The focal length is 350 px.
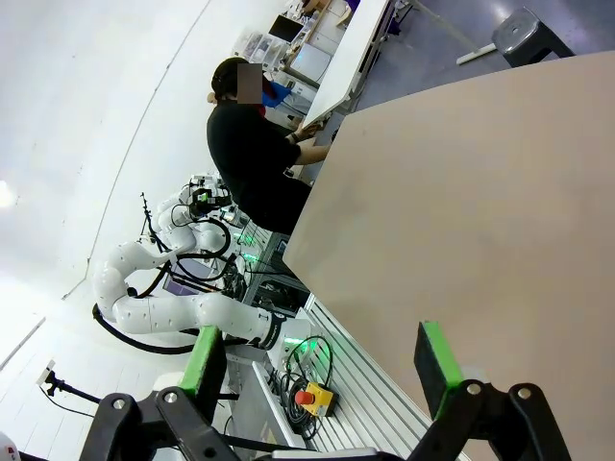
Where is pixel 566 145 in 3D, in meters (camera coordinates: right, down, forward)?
(0.356, -0.126, 0.380)

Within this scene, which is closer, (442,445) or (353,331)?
(442,445)

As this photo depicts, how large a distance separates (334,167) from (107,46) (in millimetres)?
4821

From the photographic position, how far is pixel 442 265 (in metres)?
0.539

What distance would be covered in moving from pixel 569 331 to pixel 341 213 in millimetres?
715

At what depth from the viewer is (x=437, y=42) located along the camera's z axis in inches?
103.52

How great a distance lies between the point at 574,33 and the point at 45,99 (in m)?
5.871

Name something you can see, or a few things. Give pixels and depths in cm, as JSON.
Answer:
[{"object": "tan table", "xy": [480, 202], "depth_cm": 50.8}]

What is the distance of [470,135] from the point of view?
58.1 cm

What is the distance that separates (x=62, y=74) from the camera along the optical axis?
12.371 feet

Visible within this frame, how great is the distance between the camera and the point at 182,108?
4.649m

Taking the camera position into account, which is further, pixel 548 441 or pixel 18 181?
pixel 18 181

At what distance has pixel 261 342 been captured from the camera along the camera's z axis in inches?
42.61

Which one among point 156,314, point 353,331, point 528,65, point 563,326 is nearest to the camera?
point 563,326

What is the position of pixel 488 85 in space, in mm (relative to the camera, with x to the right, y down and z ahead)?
(348, -292, 574)

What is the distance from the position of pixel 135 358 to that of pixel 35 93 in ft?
13.228

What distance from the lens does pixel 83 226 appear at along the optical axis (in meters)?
4.420

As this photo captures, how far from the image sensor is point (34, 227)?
4049mm
